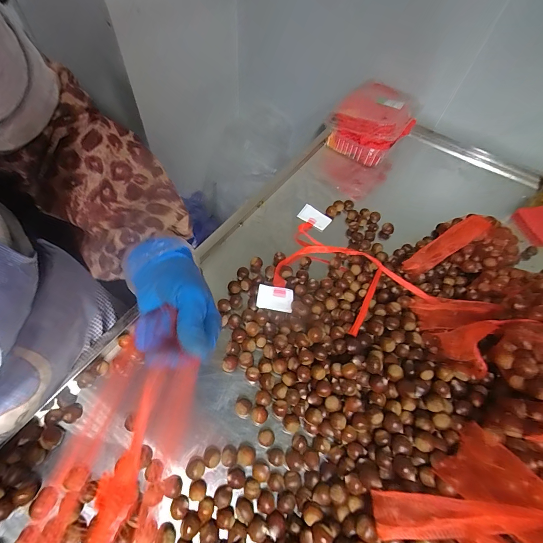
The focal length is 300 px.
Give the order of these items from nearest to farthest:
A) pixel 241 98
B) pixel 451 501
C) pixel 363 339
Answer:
pixel 451 501
pixel 363 339
pixel 241 98

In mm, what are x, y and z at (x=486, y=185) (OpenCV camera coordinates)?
(556, -222, 770)

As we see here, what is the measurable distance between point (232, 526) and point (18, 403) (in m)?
0.27

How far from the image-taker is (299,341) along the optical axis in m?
0.45

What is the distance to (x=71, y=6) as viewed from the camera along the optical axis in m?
0.60

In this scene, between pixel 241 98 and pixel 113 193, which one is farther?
pixel 241 98

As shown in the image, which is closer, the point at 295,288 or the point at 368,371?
the point at 368,371

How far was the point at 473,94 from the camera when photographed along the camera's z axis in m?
0.71

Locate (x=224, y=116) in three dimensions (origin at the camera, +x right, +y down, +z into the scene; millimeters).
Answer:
(-174, -568, 1091)

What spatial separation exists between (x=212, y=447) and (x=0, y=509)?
23.4 centimetres

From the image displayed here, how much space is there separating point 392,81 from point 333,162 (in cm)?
22.1

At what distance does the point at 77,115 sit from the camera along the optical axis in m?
0.28

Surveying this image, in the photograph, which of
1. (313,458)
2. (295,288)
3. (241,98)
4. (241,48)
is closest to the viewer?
(313,458)

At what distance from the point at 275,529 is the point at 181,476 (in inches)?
5.03

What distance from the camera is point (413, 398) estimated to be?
39.1cm

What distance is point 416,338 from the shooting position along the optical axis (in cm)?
44.2

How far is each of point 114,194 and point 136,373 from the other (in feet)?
0.96

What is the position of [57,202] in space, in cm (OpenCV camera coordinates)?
(-20.0, -6.5, 27.8)

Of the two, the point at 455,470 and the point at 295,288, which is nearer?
the point at 455,470

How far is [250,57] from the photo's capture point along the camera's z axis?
864mm

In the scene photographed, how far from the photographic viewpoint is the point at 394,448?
0.35 meters

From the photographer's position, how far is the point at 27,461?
0.36 metres

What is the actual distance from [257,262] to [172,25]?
1017 millimetres
